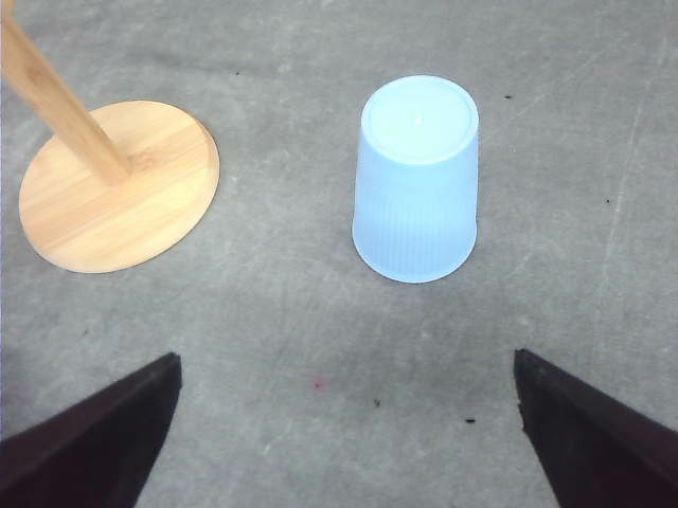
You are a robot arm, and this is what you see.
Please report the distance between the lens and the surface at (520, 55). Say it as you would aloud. forty centimetres
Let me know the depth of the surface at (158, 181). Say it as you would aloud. thirty-five centimetres
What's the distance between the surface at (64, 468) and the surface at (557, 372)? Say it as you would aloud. ten centimetres
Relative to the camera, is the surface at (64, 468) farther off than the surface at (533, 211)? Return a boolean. false
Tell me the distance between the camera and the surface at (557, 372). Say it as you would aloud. eleven centimetres
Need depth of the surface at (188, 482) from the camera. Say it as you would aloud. twenty-seven centimetres
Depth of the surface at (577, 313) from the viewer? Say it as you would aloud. twenty-nine centimetres
